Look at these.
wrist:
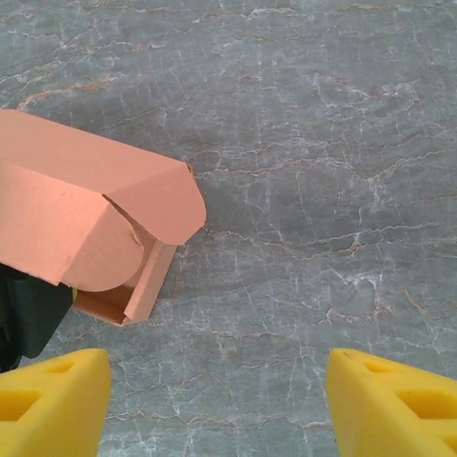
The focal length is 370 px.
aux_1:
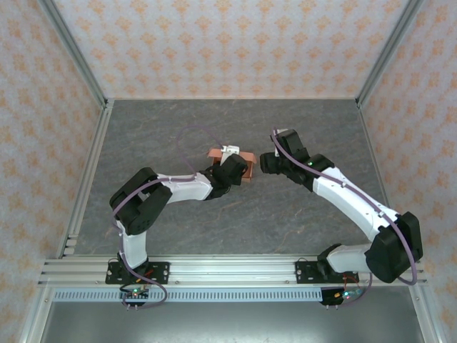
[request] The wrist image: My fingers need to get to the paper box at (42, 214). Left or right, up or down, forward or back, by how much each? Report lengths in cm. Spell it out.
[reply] Seven centimetres left; one centimetre up; seven centimetres forward.
